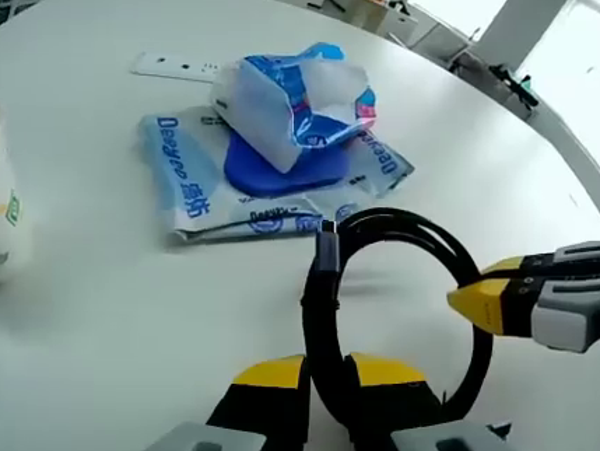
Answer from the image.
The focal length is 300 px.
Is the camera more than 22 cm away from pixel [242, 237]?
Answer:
No.
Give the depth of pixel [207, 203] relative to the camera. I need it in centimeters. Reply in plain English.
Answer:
Depth: 16.0 cm.
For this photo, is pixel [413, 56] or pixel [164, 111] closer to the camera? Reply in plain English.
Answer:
Should be pixel [164, 111].
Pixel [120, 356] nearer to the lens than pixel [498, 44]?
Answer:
Yes.
